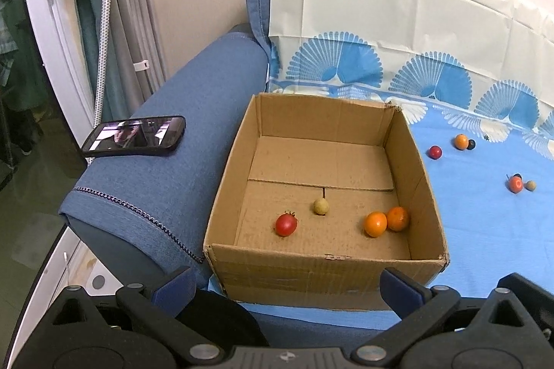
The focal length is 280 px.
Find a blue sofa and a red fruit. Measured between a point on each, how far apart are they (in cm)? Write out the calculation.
Blue sofa: at (156, 159), depth ≈ 35.0 cm
Red fruit: at (285, 224), depth ≈ 41.6 cm
Offset across the image ≈ 19.6 cm
Depth offset = 41.6 - 35.0 = 6.6 cm
Distance = √(offset across the image² + depth offset²) = √(19.6² + 6.6²) = 20.7 cm
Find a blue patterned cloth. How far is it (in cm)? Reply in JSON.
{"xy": [507, 243], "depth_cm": 43.8}
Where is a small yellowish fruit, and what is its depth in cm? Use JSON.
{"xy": [321, 206], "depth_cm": 45.0}
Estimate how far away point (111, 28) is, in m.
0.602
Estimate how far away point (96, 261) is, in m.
0.882
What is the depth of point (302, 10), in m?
0.643
